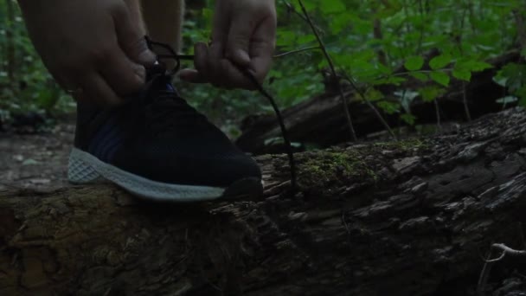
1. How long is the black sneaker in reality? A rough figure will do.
Approximately 10 inches.
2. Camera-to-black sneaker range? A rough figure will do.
It's roughly 43 inches from the lens.
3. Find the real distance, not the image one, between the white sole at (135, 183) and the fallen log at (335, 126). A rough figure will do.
Roughly 44 inches in a straight line.
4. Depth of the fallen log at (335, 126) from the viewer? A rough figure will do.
Depth: 86 inches.
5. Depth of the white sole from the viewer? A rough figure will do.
Roughly 43 inches from the viewpoint.
